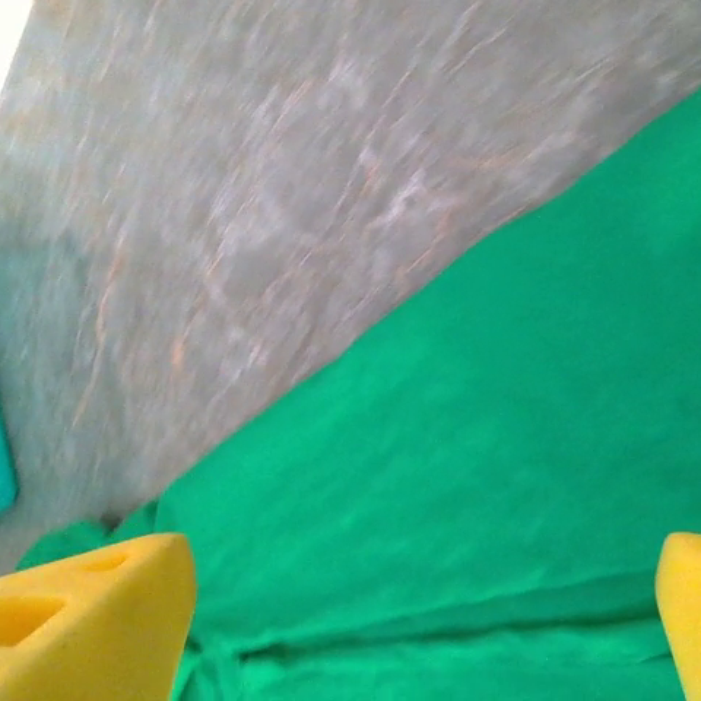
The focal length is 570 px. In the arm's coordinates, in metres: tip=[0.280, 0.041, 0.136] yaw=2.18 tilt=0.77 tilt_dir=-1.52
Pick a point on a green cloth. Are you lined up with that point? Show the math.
Green cloth: at (646, 364)
Where the gripper would land if it went straight down: (656, 433)
Offset right in the picture ≈ -0.004 m
Offset up in the picture ≈ 0.022 m
Picture right, in the arm's axes = (cos(yaw), sin(yaw)) = (cos(2.18), sin(2.18)) = (-0.572, 0.820)
Picture up, in the arm's axes = (-sin(yaw), cos(yaw)) = (-0.820, -0.572)
Move = offset right · picture right + offset up · picture up = -0.004 · (-0.572, 0.820) + 0.022 · (-0.820, -0.572) = (-0.016, -0.016) m
Goal = tip + move = (0.280, 0.041) + (-0.016, -0.016) = (0.264, 0.025) m
Distance to move = √((-0.016)² + (-0.016)²) = 0.023 m
Lined up (within 0.02 m)? 0.023 ≥ 0.02, so no
